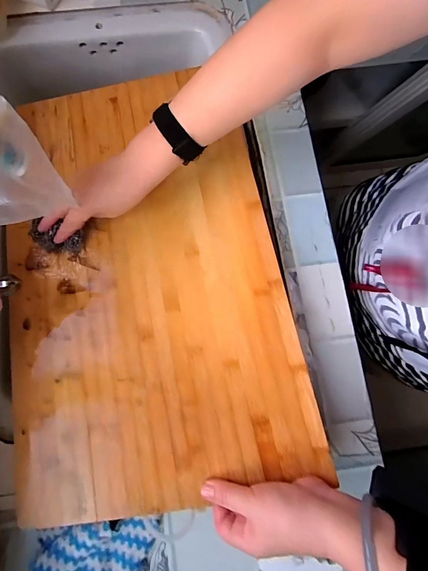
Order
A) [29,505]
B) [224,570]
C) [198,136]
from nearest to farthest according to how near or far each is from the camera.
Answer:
[198,136]
[29,505]
[224,570]

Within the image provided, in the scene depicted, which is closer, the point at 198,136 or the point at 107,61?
the point at 198,136

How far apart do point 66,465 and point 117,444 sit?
61 millimetres

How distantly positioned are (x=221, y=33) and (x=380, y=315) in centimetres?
47.5

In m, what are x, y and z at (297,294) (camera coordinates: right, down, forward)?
(0.107, 0.004, 0.471)

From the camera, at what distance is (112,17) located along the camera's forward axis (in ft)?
1.380

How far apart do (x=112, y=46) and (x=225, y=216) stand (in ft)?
1.142

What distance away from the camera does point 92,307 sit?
404 millimetres

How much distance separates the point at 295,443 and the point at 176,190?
12.69 inches

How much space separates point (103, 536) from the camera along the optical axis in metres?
0.407

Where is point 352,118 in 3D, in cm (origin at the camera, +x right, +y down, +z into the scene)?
(39.0, -48.7, 92.2)

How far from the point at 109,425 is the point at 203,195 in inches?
11.89

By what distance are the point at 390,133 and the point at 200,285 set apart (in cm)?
117.3

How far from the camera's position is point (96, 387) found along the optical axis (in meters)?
0.398

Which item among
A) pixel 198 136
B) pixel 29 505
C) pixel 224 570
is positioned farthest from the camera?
pixel 224 570

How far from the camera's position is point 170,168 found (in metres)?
0.327

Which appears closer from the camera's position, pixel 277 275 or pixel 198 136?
pixel 198 136

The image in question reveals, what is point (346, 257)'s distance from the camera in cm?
56.0

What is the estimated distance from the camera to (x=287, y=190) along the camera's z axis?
46.9 cm

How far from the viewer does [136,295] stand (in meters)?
0.408

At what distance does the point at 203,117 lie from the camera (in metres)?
0.290

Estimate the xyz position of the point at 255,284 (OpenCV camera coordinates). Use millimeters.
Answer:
(46, -8, 419)
